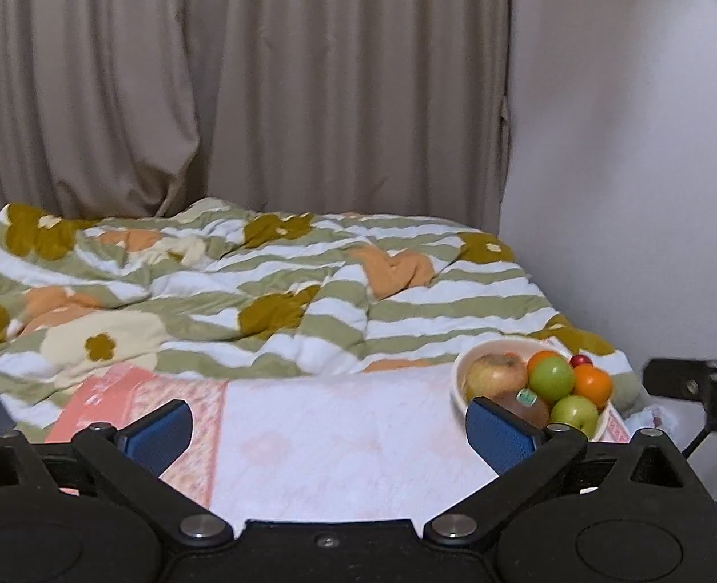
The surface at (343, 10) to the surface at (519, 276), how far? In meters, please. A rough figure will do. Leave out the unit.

1.00

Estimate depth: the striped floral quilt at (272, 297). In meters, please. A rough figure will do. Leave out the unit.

0.96

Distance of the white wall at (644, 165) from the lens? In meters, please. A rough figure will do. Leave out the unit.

0.81

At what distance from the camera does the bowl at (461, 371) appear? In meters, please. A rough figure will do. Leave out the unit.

0.49

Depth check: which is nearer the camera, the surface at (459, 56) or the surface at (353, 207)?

surface at (459, 56)

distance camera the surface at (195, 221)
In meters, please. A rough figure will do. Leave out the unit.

1.28

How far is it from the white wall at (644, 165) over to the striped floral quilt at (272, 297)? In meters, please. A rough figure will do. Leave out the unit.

0.94

